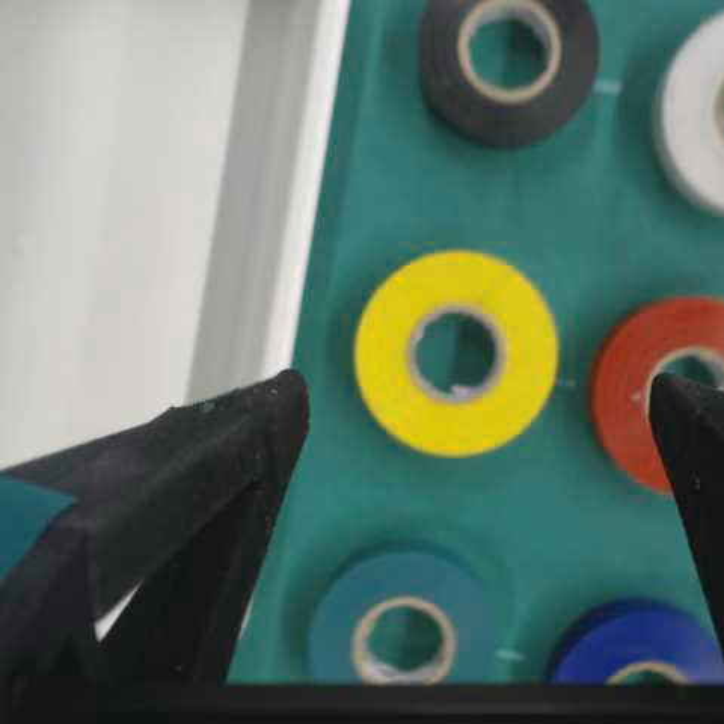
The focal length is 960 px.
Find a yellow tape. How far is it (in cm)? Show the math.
Pixel: (471, 282)
Endpoints: (456, 252), (456, 456)
Size in pixels = 456 - 252 = 204 px
Actual size ≈ 7.6 cm
Distance from the camera = focal length · actual size / size in pixels = 960 · 7.6 / 204 = 35.8 cm
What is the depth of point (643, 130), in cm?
37.5
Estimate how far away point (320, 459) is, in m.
0.37
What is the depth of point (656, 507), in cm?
38.5
